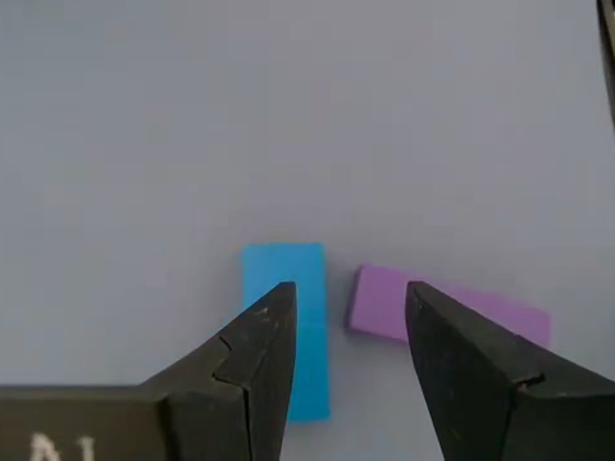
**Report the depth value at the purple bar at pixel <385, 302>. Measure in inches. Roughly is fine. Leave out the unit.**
6

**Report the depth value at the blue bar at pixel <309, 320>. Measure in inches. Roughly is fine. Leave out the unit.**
5

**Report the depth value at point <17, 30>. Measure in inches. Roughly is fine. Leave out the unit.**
7

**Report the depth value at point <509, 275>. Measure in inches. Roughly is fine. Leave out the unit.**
7

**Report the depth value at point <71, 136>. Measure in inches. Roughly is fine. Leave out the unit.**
6

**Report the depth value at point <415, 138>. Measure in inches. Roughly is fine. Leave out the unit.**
7

